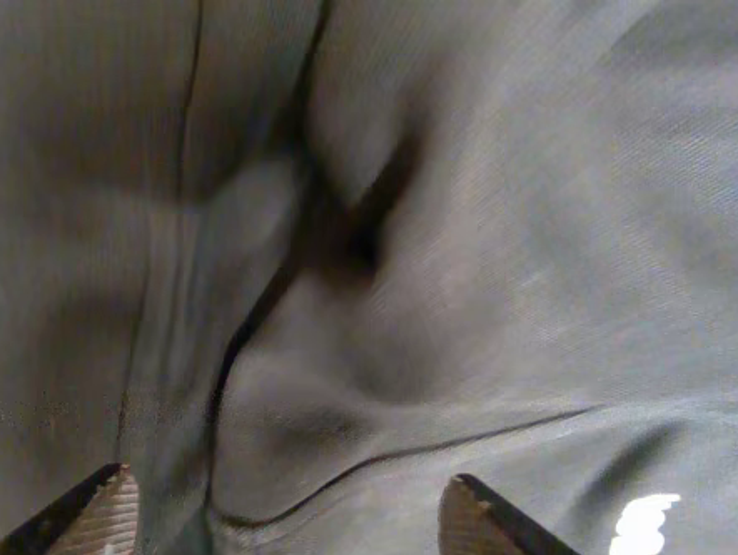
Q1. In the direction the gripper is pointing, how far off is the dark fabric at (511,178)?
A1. 6.1 cm

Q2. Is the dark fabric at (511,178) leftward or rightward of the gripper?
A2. Right

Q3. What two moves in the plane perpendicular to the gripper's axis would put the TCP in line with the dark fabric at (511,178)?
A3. 5.4 cm to the right, 4.2 cm up

